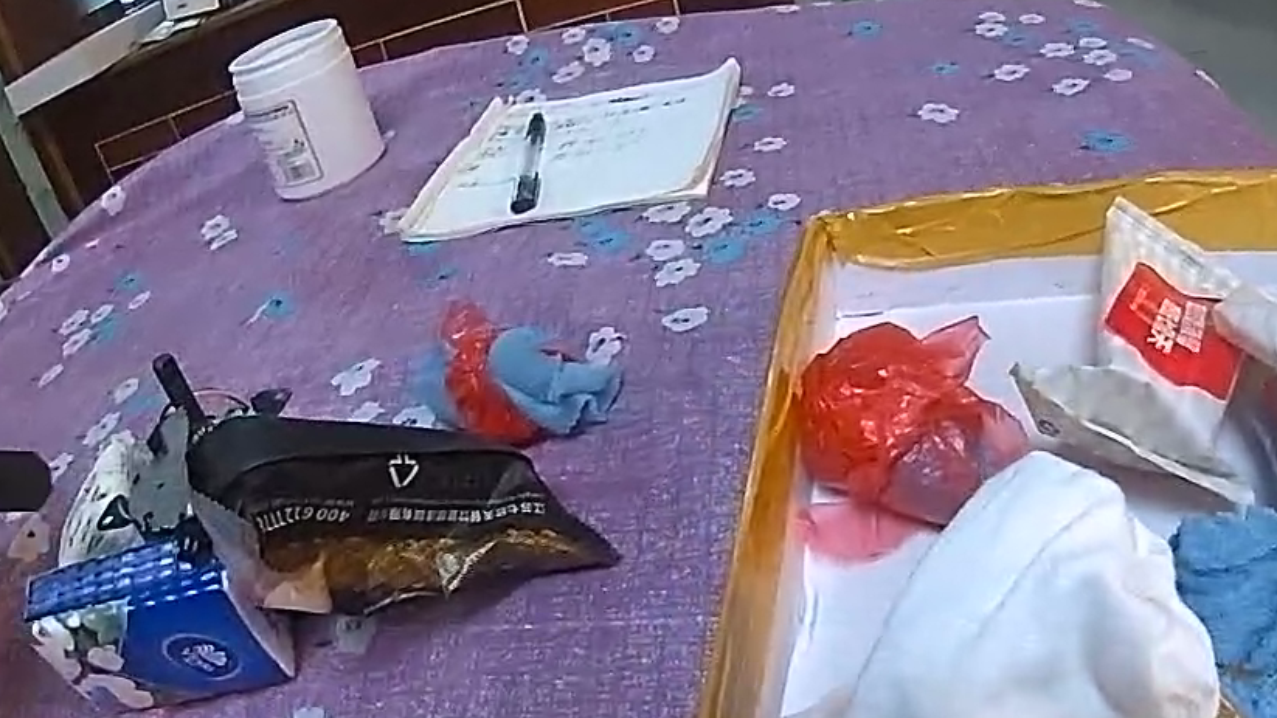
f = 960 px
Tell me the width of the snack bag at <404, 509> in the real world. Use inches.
The snack bag at <404, 509>: about 1.9 inches.
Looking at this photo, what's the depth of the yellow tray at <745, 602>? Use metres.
I'd say 0.215 metres.
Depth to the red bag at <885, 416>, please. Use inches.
Maybe 10.0 inches.
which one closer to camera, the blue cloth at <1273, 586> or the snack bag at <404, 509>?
The blue cloth, by the look of it.
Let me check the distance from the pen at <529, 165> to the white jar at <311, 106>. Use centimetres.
My estimate is 18.0 centimetres.
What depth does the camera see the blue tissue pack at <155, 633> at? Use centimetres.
Depth: 23.1 centimetres.
